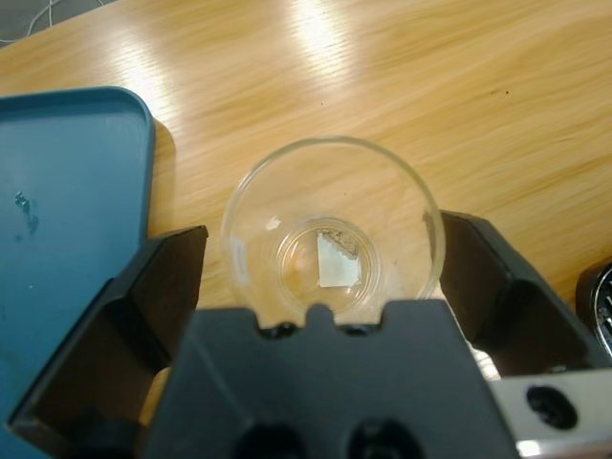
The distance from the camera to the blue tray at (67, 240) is 175 mm.
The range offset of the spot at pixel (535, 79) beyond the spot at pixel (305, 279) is 29 mm.
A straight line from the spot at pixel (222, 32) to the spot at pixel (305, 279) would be 193 mm long.
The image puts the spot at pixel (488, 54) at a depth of 201 mm.
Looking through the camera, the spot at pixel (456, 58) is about 200 mm away.
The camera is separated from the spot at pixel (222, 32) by 209 mm.
